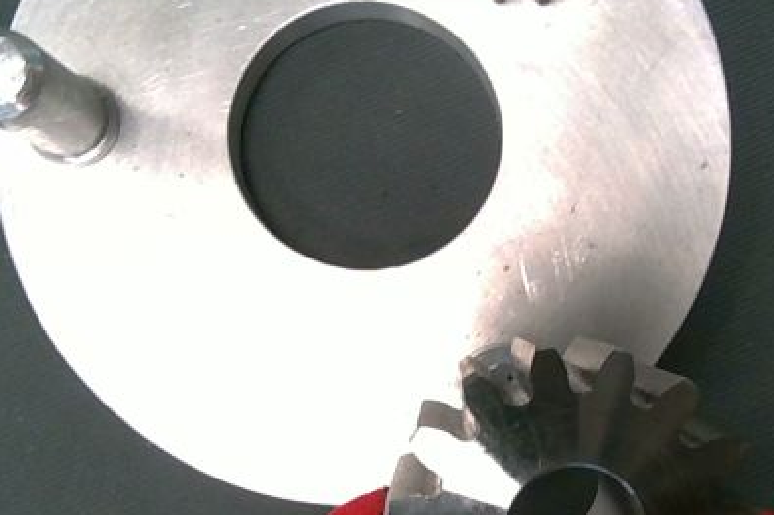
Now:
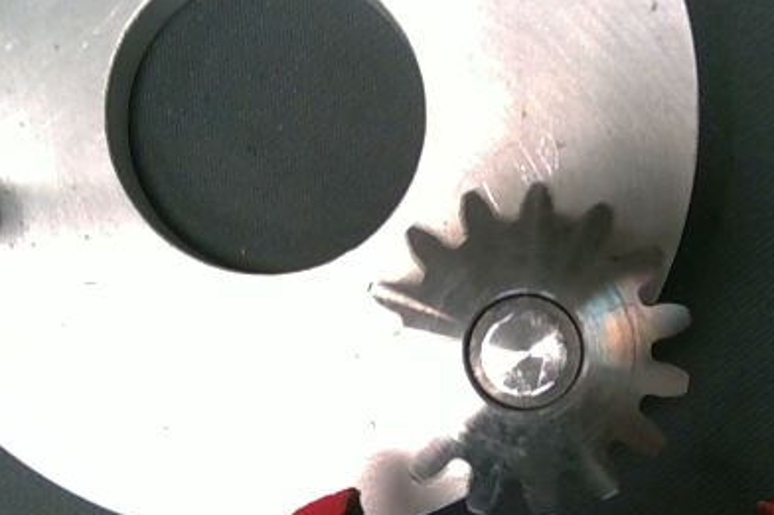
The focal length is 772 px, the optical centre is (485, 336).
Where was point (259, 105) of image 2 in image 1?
[361, 124]
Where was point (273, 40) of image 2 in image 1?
[391, 77]
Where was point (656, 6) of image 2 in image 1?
[706, 165]
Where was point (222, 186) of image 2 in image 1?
[306, 176]
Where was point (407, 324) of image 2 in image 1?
moved
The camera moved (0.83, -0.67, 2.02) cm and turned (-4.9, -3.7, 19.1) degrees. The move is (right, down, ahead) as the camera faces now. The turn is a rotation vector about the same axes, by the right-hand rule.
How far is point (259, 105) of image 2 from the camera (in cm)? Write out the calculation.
Match in image 1: (361, 124)
Lens distortion: small
Without the rotation = (361, 124) rotated by (4.9, 3.7, -19.1) degrees = (334, 101)
Parallax in x = 334 − 259 = 75 px
Pixels from centre = 334 − 485 = -151 px
Depth = (focal length × move right − pixels from centre × move ahead) ÷ parallax = (772 × 0.83 − (-151) × 2.02) ÷ 75 = (640.76 − (-305.02)) ÷ 75 = 945.78 ÷ 75 = 12.6 cm
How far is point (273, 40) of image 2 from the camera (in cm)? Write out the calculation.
Match in image 1: (391, 77)
Lens distortion: small
Without the rotation = (391, 77) rotated by (4.9, 3.7, -19.1) degrees = (346, 44)
Parallax in x = 346 − 273 = 73 px
Pixels from centre = 346 − 485 = -139 px
Depth = (focal length × move right − pixels from centre × move ahead) ÷ parallax = (772 × 0.83 − (-139) × 2.02) ÷ 73 = (640.76 − (-280.78)) ÷ 73 = 921.54 ÷ 73 = 12.6 cm
